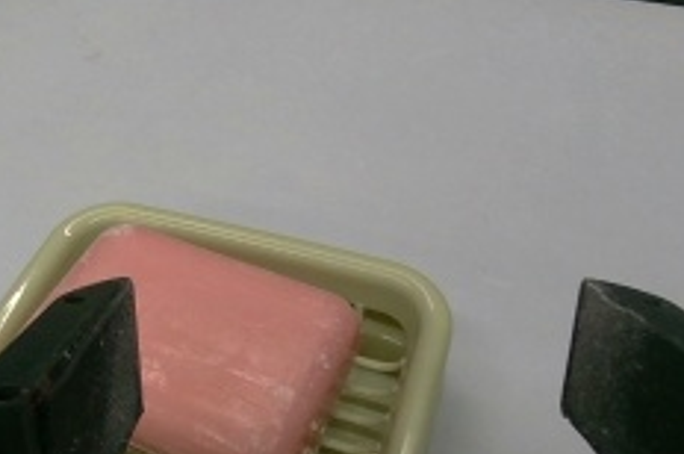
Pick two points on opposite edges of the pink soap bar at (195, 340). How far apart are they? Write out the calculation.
Physical span ~ 5.2 cm
Edge pixels: (147, 452), (231, 260)
Apparent span = sqrt((231 - 147)**2 + (452 - 260)**2) = 210 px
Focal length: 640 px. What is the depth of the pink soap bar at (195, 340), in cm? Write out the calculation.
Depth = focal length * physical span / apparent span = 640 * 5.2 / 210 = 15.8 cm
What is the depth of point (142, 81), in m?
0.289
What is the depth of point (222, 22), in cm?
31.3
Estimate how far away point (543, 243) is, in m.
0.224
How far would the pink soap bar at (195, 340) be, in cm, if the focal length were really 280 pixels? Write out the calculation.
Depth = focal length * physical span / apparent span = 280 * 5.2 / 210 = 6.9 cm
